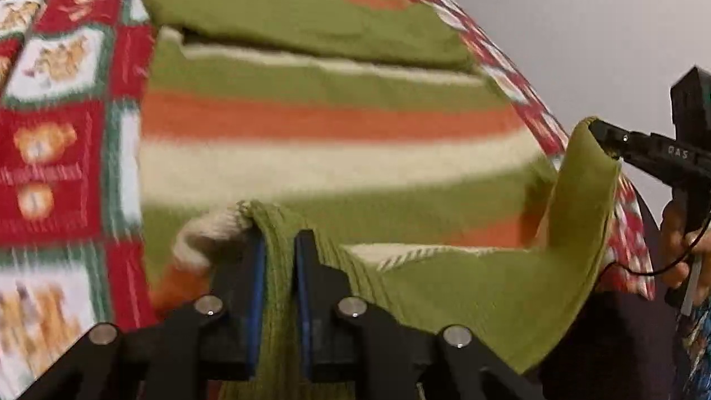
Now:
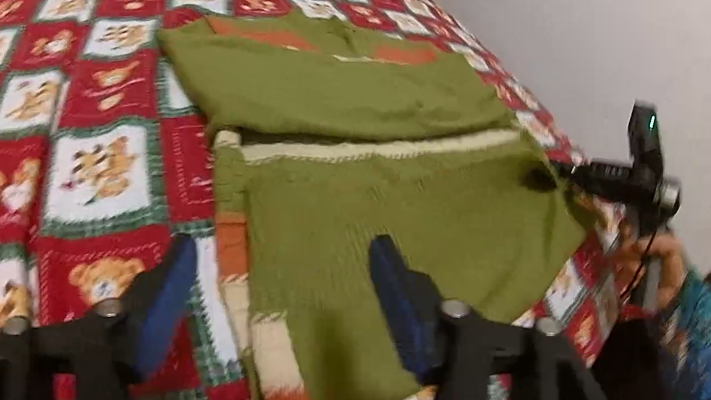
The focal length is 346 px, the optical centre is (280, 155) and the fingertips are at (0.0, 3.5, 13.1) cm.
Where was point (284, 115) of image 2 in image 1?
[229, 23]
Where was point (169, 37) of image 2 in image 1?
out of view
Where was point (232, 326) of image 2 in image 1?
[140, 179]
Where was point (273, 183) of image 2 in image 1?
[205, 72]
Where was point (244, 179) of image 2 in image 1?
[177, 65]
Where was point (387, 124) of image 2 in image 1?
[332, 43]
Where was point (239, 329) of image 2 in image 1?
[145, 181]
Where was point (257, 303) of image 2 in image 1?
[166, 160]
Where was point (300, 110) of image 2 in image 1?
[246, 21]
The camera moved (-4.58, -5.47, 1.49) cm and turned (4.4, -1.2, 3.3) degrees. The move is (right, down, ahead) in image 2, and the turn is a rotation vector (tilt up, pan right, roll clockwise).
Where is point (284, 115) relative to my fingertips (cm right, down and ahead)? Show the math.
Same point in image 1: (229, 23)
Lens distortion: too large to triangulate
Depth by eye ≈ 25.2 cm
Right of the camera = (x − centre x) × depth ÷ focal length = (284 − 280) × 25.2 ÷ 346 = 0.3 cm
Down from the camera = (y − centre y) × depth ÷ focal length = (115 − 155) × 25.2 ÷ 346 = -2.9 cm
Offset = (right, down, depth) − fingertips = (0.3, -2.9, 25.2) − (0.0, 3.5, 13.1) = (0.3, -6.4, 12.1) cm
If I closed now, would that point be between the fingertips? no
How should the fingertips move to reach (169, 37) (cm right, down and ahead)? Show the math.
Same point in image 1: out of view, so can't triangulate
Depth by eye ≈ 31.3 cm
Right of the camera ≈ -10.9 cm
Down from the camera ≈ -11.5 cm
Offset = (right, down, depth) − fingertips = (-10.9, -11.5, 31.3) − (0.0, 3.5, 13.1) = (-10.9, -15.0, 18.2) cm
If I closed now, would that point be between the fingertips? no
